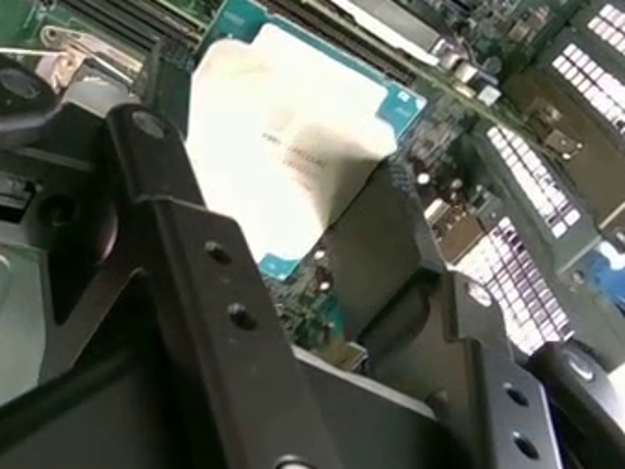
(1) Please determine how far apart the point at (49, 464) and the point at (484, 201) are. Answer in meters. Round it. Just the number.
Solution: 0.31
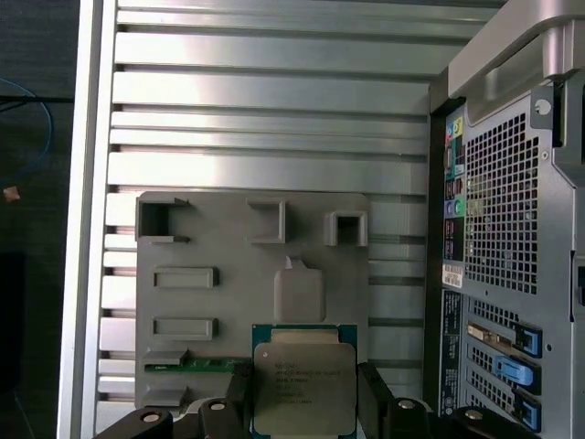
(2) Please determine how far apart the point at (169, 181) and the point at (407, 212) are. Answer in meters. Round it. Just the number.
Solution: 0.23
